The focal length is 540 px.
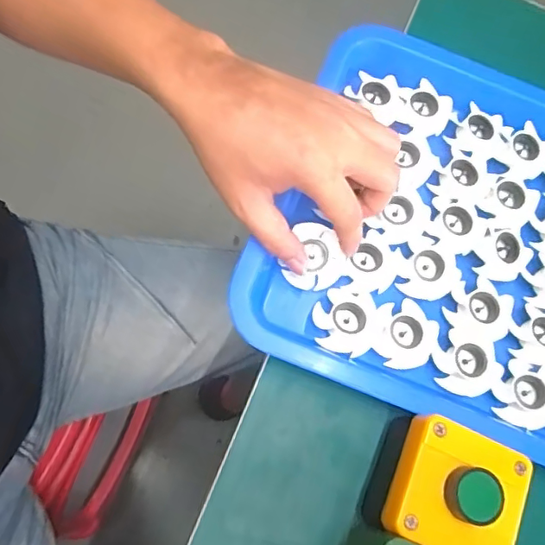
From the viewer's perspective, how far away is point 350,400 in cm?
35.9

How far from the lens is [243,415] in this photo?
0.341 m

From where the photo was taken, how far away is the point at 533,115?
411 mm

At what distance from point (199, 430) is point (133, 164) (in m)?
0.668

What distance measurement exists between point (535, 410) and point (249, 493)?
19.1 centimetres

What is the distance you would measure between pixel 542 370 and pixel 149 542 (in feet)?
2.858

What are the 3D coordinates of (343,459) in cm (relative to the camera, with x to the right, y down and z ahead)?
(4.5, 11.9, 34.3)

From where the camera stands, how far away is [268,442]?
13.34 inches

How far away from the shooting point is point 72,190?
667mm

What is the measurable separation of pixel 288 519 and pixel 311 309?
0.431 ft

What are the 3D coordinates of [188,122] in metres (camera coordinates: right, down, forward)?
(-0.047, -0.085, 0.303)

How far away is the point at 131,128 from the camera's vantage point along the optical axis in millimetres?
632

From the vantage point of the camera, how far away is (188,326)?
21.42 inches

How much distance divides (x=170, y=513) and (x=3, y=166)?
0.725 meters

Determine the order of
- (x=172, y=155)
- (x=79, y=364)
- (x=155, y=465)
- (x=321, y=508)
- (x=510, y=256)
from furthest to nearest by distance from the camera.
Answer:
1. (x=155, y=465)
2. (x=172, y=155)
3. (x=79, y=364)
4. (x=510, y=256)
5. (x=321, y=508)

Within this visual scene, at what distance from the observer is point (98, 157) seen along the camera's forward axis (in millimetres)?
651

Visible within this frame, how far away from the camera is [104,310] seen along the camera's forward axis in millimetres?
503

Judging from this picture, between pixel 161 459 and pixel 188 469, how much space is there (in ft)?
0.193

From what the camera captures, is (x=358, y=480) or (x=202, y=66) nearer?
(x=202, y=66)

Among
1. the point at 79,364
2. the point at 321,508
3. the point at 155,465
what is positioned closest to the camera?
the point at 321,508

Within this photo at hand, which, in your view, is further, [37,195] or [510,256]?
[37,195]

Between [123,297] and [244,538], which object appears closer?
[244,538]

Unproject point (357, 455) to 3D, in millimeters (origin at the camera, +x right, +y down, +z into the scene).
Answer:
(54, 118, 345)
